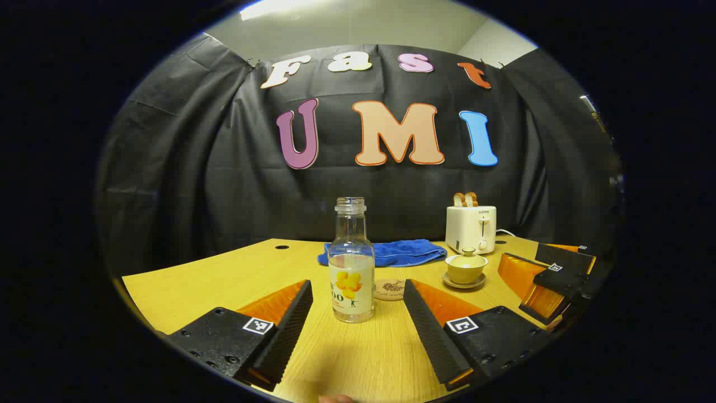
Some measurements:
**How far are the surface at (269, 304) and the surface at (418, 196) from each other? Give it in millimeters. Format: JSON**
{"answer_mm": 624}

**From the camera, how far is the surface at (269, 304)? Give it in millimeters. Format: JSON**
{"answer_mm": 85}

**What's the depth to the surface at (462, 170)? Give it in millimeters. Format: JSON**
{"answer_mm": 604}

